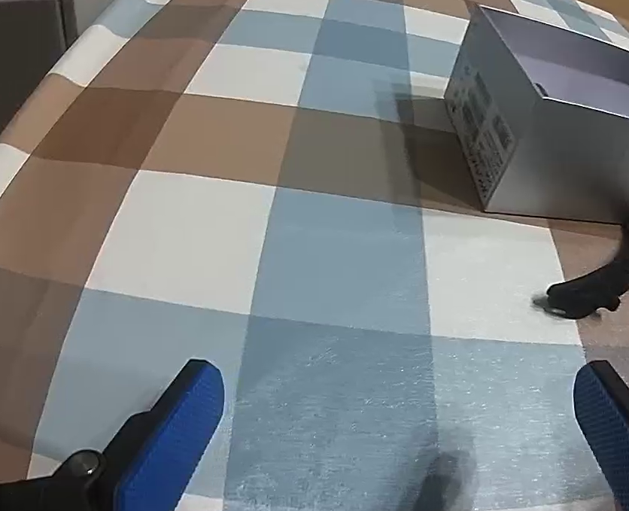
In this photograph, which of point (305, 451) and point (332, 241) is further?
point (332, 241)

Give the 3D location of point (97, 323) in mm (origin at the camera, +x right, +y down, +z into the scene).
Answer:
(-76, 23, 147)

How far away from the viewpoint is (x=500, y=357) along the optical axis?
153 millimetres

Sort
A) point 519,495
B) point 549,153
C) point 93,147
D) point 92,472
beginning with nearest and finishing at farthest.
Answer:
1. point 92,472
2. point 519,495
3. point 549,153
4. point 93,147

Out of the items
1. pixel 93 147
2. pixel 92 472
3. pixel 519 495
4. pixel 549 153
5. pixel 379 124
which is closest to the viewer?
pixel 92 472

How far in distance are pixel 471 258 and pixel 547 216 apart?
0.174ft

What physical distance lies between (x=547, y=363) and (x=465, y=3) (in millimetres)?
373

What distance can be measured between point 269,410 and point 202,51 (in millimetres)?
222

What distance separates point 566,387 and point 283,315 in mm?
106

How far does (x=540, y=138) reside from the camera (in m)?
0.163

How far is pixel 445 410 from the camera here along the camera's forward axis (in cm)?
14.0

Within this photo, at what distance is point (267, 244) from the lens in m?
0.176

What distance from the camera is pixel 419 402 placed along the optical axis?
0.141 m

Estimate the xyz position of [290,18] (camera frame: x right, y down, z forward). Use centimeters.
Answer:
(-2.3, -17.1, 30.6)

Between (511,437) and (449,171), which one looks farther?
(449,171)

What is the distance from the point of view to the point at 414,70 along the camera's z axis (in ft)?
0.909

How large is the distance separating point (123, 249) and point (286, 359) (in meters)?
0.076

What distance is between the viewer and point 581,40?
0.216m

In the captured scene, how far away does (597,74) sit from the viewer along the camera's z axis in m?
0.233

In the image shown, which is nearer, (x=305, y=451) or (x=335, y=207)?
(x=305, y=451)

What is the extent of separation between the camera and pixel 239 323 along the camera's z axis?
0.154 m

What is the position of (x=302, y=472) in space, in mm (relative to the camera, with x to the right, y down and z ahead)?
(-6, 62, 124)

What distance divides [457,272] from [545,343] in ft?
0.148
